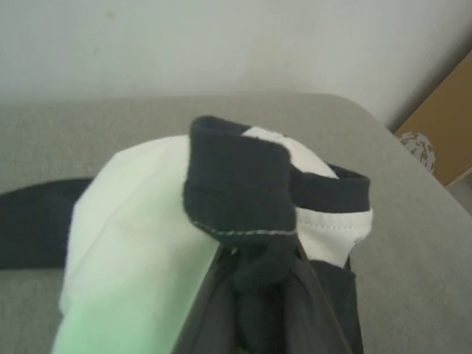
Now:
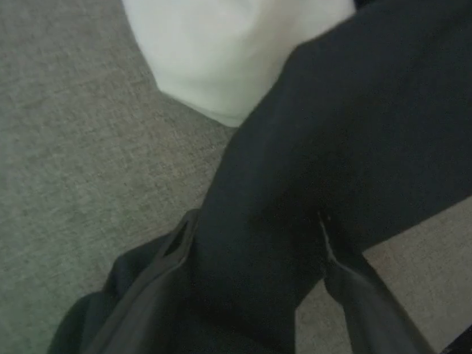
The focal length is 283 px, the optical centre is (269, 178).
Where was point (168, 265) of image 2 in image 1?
on the gripper
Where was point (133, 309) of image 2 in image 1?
on the gripper
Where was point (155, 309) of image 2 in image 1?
on the gripper
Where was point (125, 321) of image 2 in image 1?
on the gripper
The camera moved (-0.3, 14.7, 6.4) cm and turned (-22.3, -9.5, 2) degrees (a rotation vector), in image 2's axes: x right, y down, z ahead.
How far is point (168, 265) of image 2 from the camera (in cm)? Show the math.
In image 1: it moves with the camera, so can't triangulate
Depth ≈ 7.9 cm
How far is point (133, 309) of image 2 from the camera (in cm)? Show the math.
In image 1: it moves with the camera, so can't triangulate
Depth ≈ 6.5 cm
